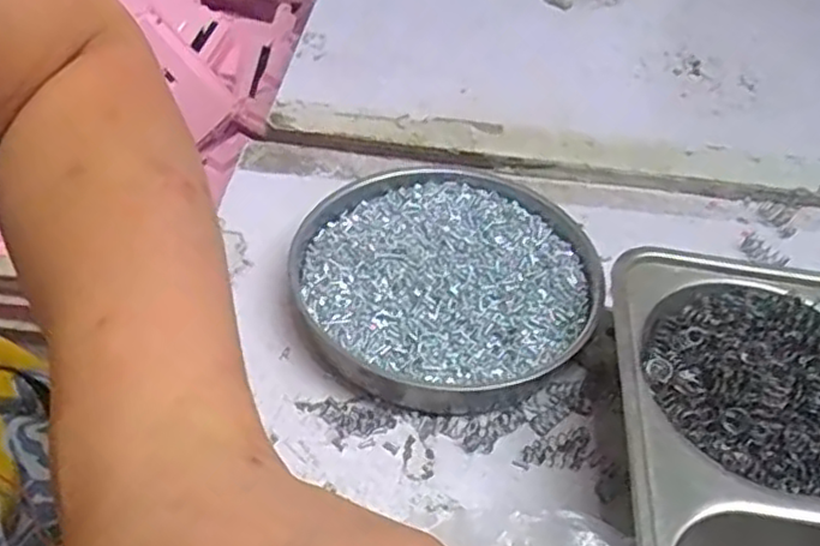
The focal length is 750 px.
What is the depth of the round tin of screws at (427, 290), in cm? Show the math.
Edges: (288, 288), (605, 288)
True size ≈ 14.5 cm
Size in the image = 605 - 288 = 317 px
Depth = focal length · true size / size in the image = 750 · 14.5 / 317 = 34.3 cm
